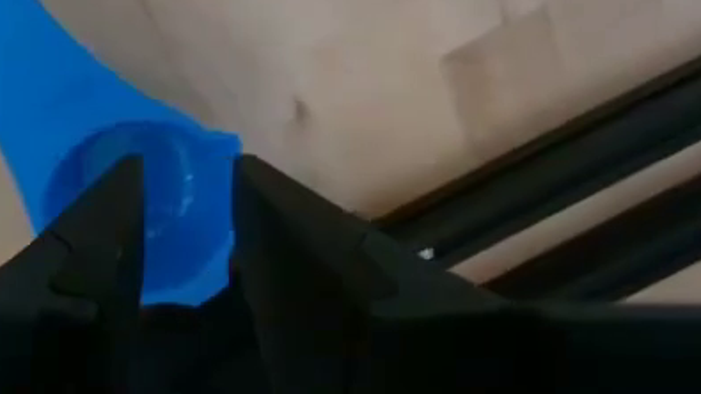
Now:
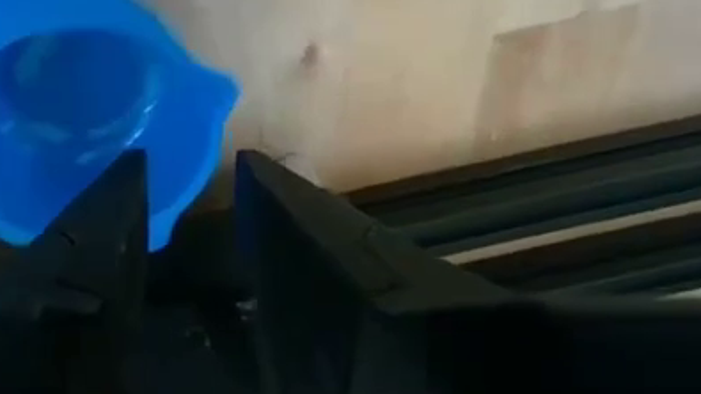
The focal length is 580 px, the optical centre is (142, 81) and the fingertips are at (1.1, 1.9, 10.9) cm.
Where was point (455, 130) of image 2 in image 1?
[446, 140]
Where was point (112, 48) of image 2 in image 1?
[146, 135]
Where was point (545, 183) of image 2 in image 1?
[546, 165]
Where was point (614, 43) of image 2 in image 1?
[544, 38]
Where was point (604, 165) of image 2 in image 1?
[591, 137]
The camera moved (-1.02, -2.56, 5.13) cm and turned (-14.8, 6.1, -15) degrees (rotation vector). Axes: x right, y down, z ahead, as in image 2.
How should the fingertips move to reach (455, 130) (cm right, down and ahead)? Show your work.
Match in image 1: (446, 140)
Lens distortion: small
With the camera's turn undone = (446, 140) rotated by (14.8, -6.1, 15) degrees = (364, 57)
Parallax in x = 364 − 455 = -91 px
Pixels from centre = 364 − 142 = 222 px
Depth = (focal length × move right − pixels from centre × move ahead) ÷ parallax = (580 × (-1.02) − 222 × 5.13) ÷ (-91) = (-591.6 − 1138.86) ÷ (-91) = -1730.46 ÷ (-91) = 19.0 cm
Right of the camera = (x − centre x) × depth ÷ focal length = (455 − 142) × 19.0 ÷ 580 = 10.3 cm
Down from the camera = (y − centre y) × depth ÷ focal length = (130 − 81) × 19.0 ÷ 580 = 1.6 cm
From the fingertips = (right, down, depth) − fingertips = (10.3, 1.6, 19.0) − (1.1, 1.9, 10.9) = (9.2, -0.3, 8.1) cm
Between the fingers? no
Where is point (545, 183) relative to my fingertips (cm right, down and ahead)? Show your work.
Match in image 1: (546, 165)
Lens distortion: small
With the camera's turn undone = (546, 165) rotated by (14.8, -6.1, 15) degrees = (439, 101)
Parallax in x = 439 − 545 = -106 px
Pixels from centre = 439 − 142 = 297 px
Depth = (focal length × move right − pixels from centre × move ahead) ÷ parallax = (580 × (-1.02) − 297 × 5.13) ÷ (-106) = (-591.6 − 1523.61) ÷ (-106) = -2115.21 ÷ (-106) = 20.0 cm
Right of the camera ≈ 14.1 cm
Down from the camera ≈ 3.6 cm
From the fingertips = (right, down, depth) − fingertips = (14.1, 3.6, 20.0) − (1.1, 1.9, 10.9) = (13.0, 1.7, 9.1) cm
Between the fingers? no
